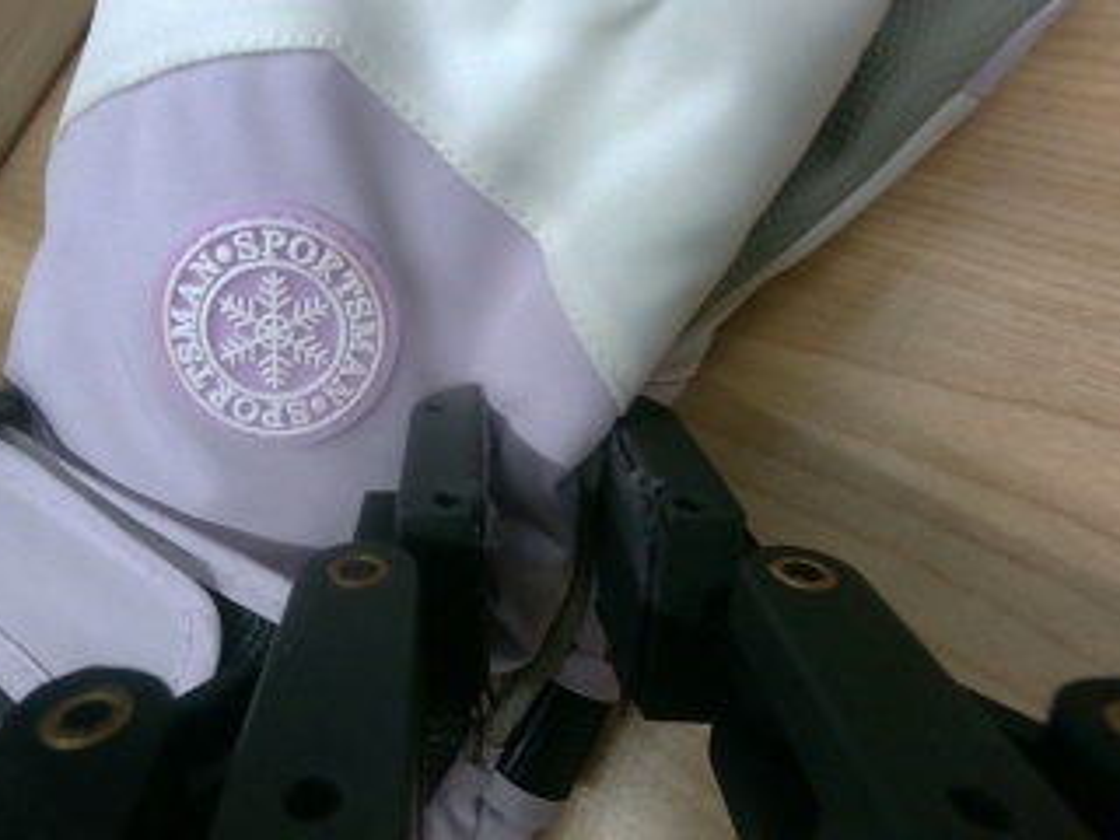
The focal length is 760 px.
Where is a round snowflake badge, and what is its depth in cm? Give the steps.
Location: (278, 323)
Edge pixels: (164, 348), (387, 303)
Size in pixels = sqrt((387 - 164)^2 + (348 - 303)^2) = 227 px
Physical size ≈ 2.9 cm
Depth = focal length * physical size / size in pixels = 760 * 2.9 / 227 = 9.7 cm
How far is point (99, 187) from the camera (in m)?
0.10
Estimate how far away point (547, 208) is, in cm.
10.8
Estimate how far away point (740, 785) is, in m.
0.07
